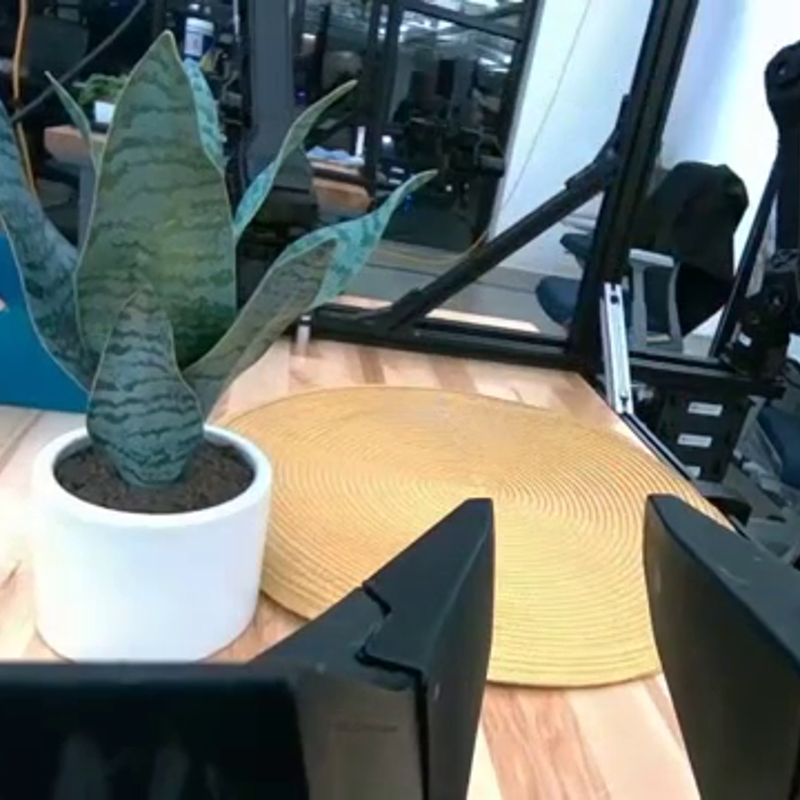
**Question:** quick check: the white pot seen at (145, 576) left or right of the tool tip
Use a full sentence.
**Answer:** With the gripper as reference, the white pot sits to the left.

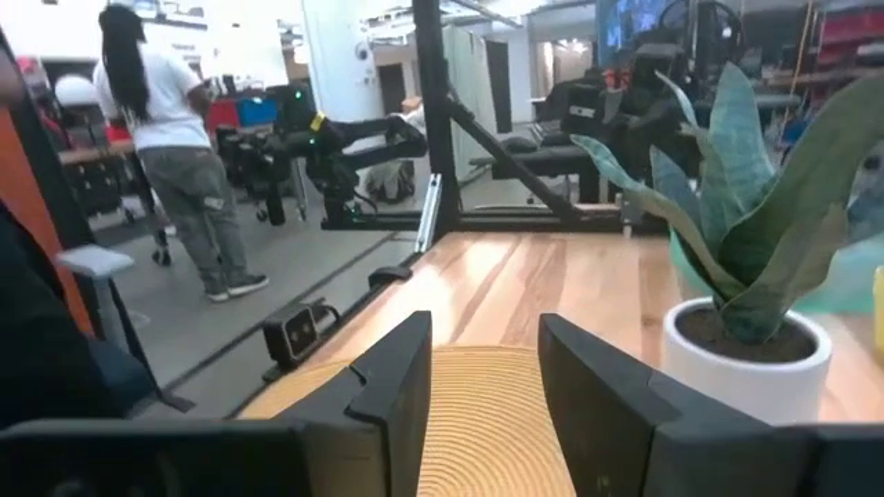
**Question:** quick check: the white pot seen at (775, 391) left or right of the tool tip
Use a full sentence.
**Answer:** With the gripper as reference, the white pot seen at (775, 391) sits to the right.

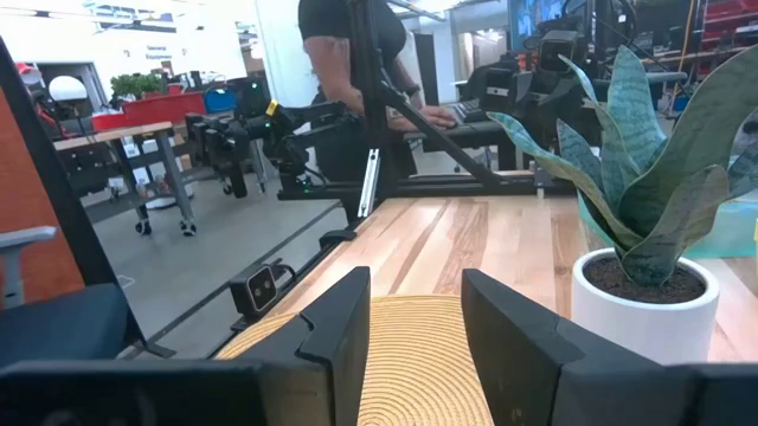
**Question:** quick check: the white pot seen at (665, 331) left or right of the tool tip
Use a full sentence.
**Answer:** With the gripper as reference, the white pot sits to the right.

